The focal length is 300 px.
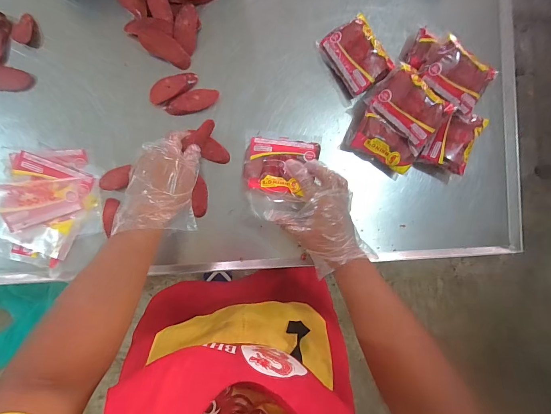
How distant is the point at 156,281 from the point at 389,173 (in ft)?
3.498

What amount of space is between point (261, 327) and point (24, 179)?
1.667 feet

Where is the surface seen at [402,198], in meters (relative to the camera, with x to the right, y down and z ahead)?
(0.262, -0.017, 0.625)

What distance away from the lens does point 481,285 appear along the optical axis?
148.7 cm

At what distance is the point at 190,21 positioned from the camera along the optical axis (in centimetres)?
55.7

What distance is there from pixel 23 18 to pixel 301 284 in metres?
0.766

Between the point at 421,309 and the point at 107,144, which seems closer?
the point at 107,144

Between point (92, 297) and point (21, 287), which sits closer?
point (92, 297)

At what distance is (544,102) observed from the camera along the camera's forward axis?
4.998 feet

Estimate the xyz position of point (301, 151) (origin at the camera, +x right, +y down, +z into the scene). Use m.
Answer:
(0.052, -0.108, 0.589)

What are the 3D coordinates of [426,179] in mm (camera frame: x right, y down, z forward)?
(314, -56, 630)

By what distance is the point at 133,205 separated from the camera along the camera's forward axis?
18.14 inches

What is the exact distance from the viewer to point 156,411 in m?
0.268

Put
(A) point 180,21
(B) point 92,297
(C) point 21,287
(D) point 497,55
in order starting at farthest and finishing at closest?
(C) point 21,287
(D) point 497,55
(A) point 180,21
(B) point 92,297

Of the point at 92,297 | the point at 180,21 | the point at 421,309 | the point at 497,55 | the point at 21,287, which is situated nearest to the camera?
the point at 92,297

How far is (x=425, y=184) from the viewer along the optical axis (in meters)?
0.630

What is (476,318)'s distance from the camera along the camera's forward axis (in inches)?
59.32

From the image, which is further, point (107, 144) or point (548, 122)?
point (548, 122)

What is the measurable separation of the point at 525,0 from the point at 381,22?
64.19 inches

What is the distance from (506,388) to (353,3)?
1.921 m

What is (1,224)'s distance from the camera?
0.529m

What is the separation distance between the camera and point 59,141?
55.7 cm

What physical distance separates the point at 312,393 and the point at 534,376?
1849 mm
